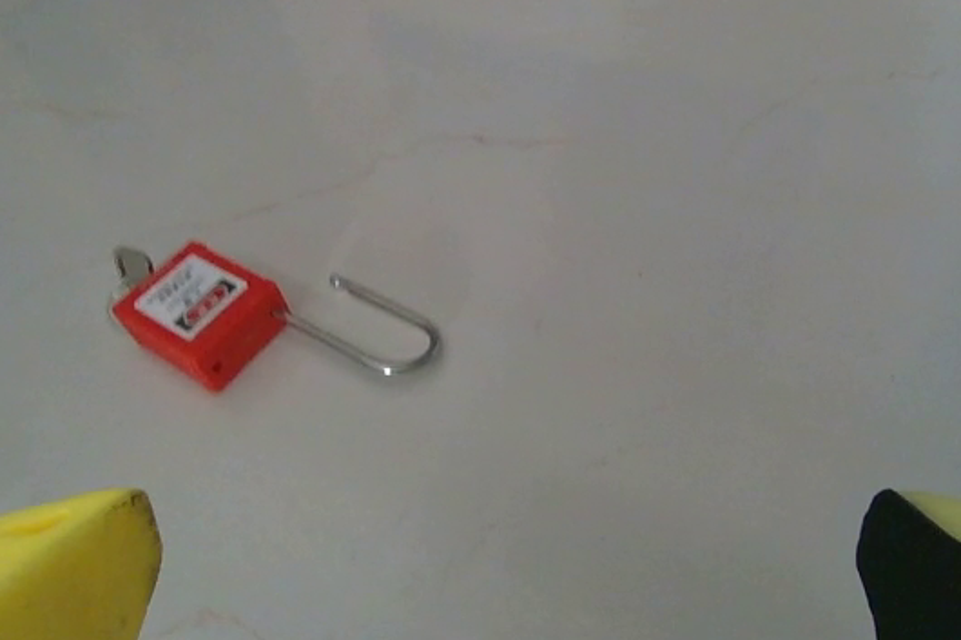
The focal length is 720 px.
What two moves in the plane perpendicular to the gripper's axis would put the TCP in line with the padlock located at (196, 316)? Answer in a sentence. To center the padlock located at (196, 316) on the tool axis, the gripper moves 10.4 cm left and 4.6 cm down.
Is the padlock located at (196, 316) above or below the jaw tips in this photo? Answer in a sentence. The padlock located at (196, 316) appears above the jaw tips in the photo.
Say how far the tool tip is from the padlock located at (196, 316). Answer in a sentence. The straight-line distance between the gripper tips and the padlock located at (196, 316) is 17.6 cm.
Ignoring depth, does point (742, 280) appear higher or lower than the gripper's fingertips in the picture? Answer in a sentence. Point (742, 280) is higher in the picture.
